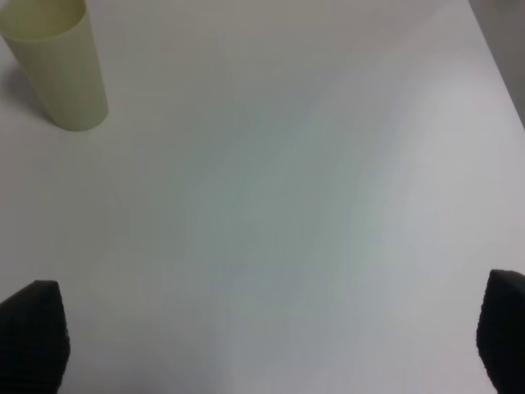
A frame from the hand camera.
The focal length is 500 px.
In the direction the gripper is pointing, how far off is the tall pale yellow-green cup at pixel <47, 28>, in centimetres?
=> Around 36.0 cm
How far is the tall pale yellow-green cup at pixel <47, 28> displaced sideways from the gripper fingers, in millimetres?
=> Left: 176 mm
